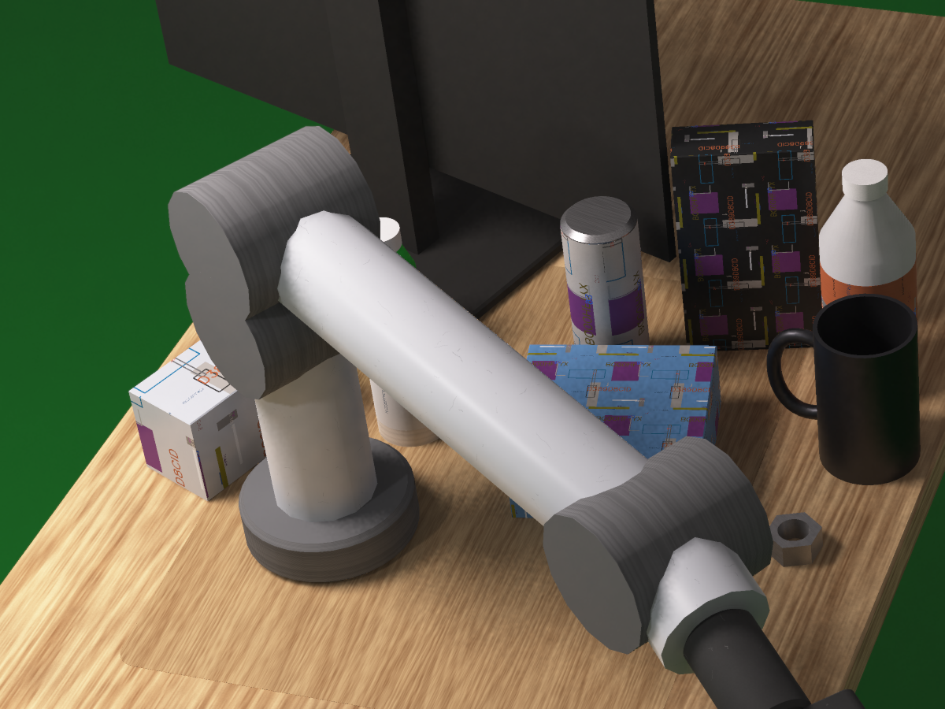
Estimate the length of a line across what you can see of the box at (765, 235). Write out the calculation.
Actual size ≈ 9.6 cm
Endpoints: (677, 240), (817, 233)
Size in pixels = √((817 - 677)² + (240 - 233)²) = 140 px
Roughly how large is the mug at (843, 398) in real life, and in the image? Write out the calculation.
Actual size ≈ 12.3 cm
Endpoints: (841, 298), (845, 481)
Size in pixels = √((845 - 841)² + (481 - 298)²) = 183 px
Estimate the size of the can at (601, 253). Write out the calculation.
Actual size ≈ 10.5 cm
Endpoints: (596, 196), (610, 344)
Size in pixels = √((610 - 596)² + (344 - 196)²) = 149 px
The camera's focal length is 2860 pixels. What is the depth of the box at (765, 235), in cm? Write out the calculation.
Distance from the camera = focal length × actual size / size in pixels = 2860 × 9.6 / 140 = 196.1 cm
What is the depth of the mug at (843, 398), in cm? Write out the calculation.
Distance from the camera = focal length × actual size / size in pixels = 2860 × 12.3 / 183 = 192.2 cm
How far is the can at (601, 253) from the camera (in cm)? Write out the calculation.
Distance from the camera = focal length × actual size / size in pixels = 2860 × 10.5 / 149 = 201.5 cm
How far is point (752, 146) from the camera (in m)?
1.937
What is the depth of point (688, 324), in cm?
202.8
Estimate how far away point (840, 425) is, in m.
1.889
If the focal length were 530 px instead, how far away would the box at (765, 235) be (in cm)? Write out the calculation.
Distance from the camera = focal length × actual size / size in pixels = 530 × 9.6 / 140 = 36.3 cm
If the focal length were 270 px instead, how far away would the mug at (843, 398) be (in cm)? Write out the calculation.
Distance from the camera = focal length × actual size / size in pixels = 270 × 12.3 / 183 = 18.1 cm
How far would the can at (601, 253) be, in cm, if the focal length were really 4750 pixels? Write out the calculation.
Distance from the camera = focal length × actual size / size in pixels = 4750 × 10.5 / 149 = 334.7 cm
